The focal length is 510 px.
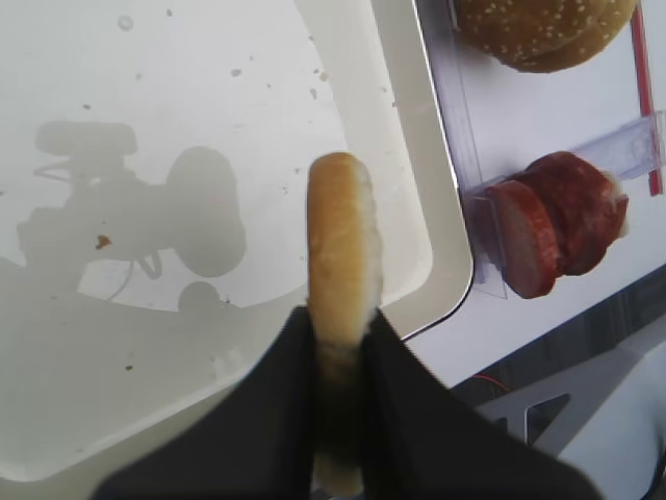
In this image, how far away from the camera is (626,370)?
365mm

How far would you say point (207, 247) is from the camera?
9.45 inches

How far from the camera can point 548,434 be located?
0.41 m

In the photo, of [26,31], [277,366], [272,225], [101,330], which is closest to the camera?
[277,366]

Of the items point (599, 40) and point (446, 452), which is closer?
point (446, 452)

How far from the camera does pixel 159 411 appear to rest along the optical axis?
24.3 cm

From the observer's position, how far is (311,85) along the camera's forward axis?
250 mm

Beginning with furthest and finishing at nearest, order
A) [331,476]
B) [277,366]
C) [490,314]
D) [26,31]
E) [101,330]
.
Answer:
1. [490,314]
2. [101,330]
3. [26,31]
4. [331,476]
5. [277,366]

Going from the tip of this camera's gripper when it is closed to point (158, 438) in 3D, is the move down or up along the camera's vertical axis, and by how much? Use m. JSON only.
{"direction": "down", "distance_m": 0.069}

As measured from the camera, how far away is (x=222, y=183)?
23.9cm

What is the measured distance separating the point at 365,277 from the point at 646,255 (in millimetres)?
347

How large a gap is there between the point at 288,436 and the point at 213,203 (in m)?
0.18

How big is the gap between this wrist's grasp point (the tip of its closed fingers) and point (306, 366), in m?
0.03

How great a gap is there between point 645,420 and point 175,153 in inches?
14.90

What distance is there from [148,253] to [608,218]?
22.7cm

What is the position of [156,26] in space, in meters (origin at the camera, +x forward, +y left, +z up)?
(0.219, 0.076, 0.085)

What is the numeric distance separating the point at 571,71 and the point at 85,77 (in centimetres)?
27.2

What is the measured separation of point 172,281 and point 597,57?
28.8cm

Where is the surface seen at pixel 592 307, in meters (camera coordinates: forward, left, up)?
(0.361, -0.182, -0.057)

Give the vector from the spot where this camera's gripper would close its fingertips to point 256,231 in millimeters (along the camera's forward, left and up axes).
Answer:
(128, 39, 25)

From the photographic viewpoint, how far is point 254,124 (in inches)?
9.49

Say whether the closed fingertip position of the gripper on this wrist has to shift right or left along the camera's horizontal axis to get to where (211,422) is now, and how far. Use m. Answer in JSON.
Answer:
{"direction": "left", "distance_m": 0.018}

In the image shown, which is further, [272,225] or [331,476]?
[272,225]

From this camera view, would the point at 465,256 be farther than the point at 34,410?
Yes

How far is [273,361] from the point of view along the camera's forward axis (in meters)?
0.09

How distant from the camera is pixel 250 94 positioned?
23.9cm

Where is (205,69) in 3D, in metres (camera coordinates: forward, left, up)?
(0.229, 0.058, 0.070)
